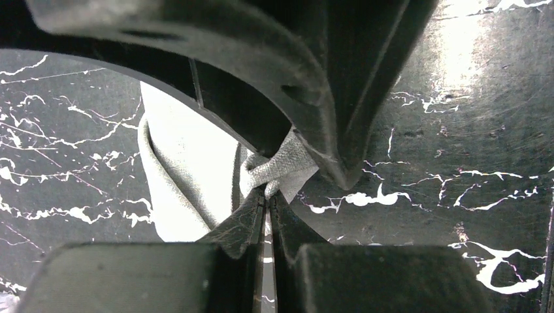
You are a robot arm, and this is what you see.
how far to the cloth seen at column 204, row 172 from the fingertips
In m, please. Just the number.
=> 0.05
